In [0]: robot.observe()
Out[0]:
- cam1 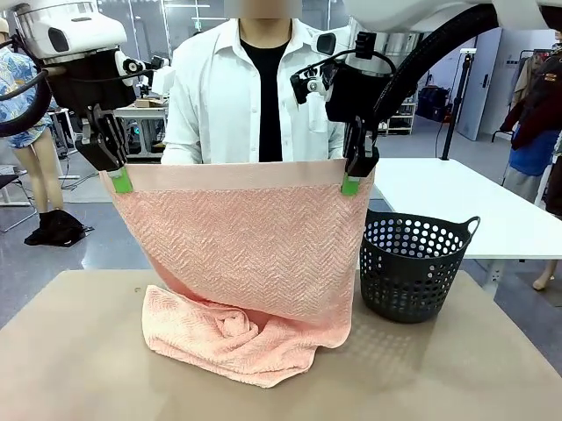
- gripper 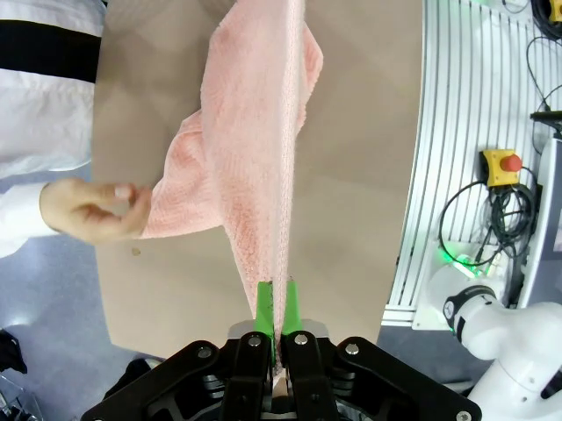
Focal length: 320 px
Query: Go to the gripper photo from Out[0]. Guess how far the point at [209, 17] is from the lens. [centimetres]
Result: About 47.1 centimetres
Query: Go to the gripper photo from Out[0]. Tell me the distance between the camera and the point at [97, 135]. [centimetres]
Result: About 53.0 centimetres
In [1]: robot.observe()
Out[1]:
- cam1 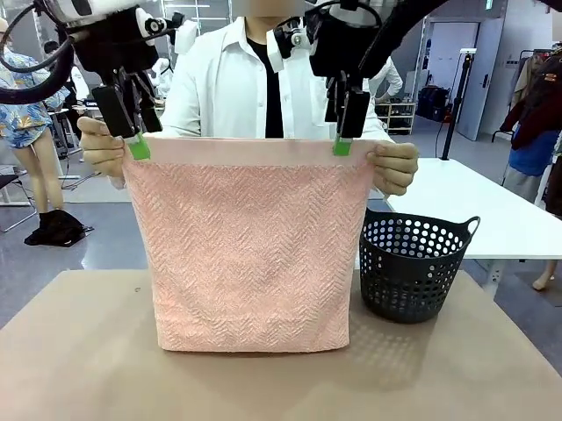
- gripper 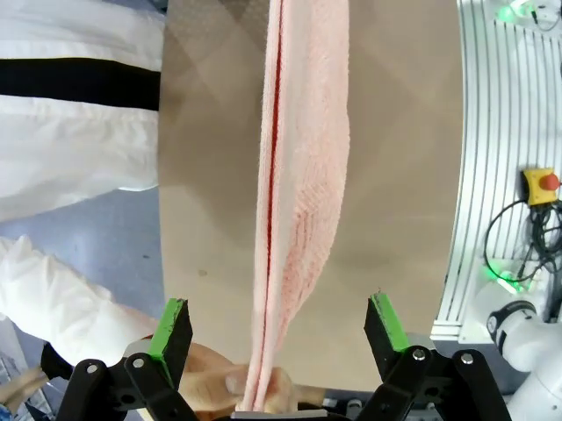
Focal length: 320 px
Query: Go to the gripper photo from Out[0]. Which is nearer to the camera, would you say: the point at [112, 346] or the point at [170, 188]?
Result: The point at [170, 188]
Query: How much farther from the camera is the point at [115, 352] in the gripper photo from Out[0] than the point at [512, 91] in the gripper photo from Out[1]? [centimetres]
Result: 117.0 centimetres
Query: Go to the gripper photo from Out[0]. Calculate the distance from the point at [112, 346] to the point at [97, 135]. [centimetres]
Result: About 172.2 centimetres
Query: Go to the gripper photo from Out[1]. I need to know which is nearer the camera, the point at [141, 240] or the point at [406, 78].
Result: The point at [406, 78]
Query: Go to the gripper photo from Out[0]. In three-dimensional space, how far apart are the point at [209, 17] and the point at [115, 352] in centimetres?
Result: About 199.6 centimetres
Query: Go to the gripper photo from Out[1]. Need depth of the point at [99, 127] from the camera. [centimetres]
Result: About 46.6 centimetres
